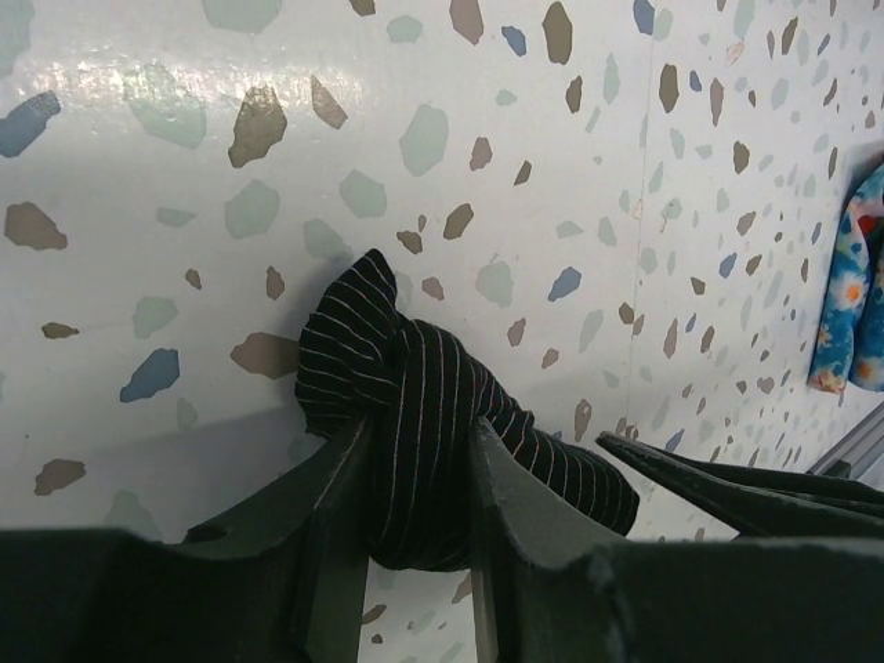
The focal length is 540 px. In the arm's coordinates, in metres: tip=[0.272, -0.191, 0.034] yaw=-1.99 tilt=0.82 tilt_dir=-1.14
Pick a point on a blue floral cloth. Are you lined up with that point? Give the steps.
Blue floral cloth: pixel (848, 352)
Spot straight below the gripper: (421, 424)
Error right in the image ≈ 0.395 m
Error up in the image ≈ -0.051 m (measured parallel to the ground, though from here the point appears above the landing spot)
Image right, in the arm's axes = (cos(yaw), sin(yaw)) = (cos(-1.99), sin(-1.99)) = (-0.407, -0.913)
Image up, in the arm's axes = (-sin(yaw), cos(yaw)) = (0.913, -0.407)
Move = error right · image right + error up · image up = 0.395 · (-0.407, -0.913) + (-0.051) · (0.913, -0.407) = (-0.207, -0.340) m
Goal = tip + move = (0.272, -0.191) + (-0.207, -0.340) = (0.065, -0.531) m
Distance to move = √((-0.207)² + (-0.340)²) = 0.398 m
Lined up (within 0.02 m)? 0.398 ≥ 0.02, so no
